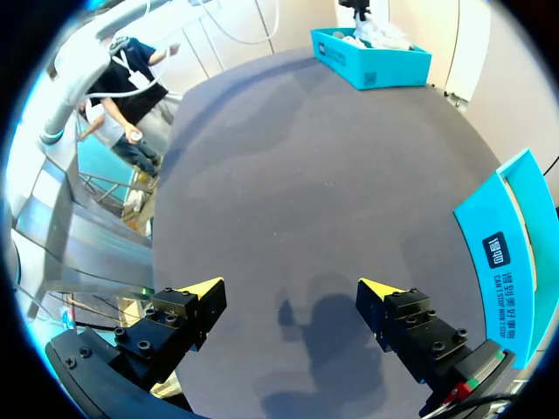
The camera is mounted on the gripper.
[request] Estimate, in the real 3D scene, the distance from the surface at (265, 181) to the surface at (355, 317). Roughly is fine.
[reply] About 29 centimeters, straight-line.
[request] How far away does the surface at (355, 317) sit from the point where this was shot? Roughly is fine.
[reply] I'd say 23 centimeters.
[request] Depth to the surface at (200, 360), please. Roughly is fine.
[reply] Maybe 24 centimeters.
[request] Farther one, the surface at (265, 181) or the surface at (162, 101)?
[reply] It would be the surface at (162, 101).
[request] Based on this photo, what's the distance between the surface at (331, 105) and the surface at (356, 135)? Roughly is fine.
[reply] About 13 centimeters.
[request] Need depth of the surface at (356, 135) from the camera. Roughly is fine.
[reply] That's 35 centimeters.
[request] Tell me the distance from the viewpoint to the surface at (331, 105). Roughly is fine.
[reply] It's roughly 41 centimeters from the lens.
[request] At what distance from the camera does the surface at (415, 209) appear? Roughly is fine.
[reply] It's roughly 27 centimeters from the lens.
